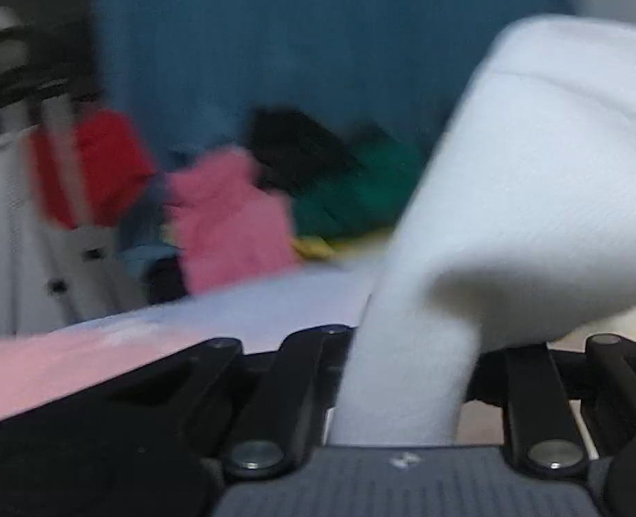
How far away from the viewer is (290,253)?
1.11 metres

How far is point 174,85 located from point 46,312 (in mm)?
944

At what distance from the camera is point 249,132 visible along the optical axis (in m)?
1.52

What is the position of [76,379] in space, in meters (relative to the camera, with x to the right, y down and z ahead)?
(-0.252, 0.128, 0.478)

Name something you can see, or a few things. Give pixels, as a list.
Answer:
- garment (592,185)

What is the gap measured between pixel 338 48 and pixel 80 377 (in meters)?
1.36

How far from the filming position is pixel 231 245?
47.50 inches

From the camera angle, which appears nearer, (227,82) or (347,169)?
(347,169)

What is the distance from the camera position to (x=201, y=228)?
127.3 centimetres

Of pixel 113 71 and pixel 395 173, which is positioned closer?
pixel 395 173

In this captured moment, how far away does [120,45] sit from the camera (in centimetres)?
138.9

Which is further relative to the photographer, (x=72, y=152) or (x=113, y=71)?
(x=113, y=71)

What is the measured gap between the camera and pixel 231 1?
1.43m

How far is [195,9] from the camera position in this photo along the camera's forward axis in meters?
1.41

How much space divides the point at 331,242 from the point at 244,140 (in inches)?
21.78

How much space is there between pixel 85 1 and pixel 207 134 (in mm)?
701

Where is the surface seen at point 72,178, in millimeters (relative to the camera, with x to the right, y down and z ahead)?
(-635, -182, 1194)

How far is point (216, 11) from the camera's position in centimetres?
142.8
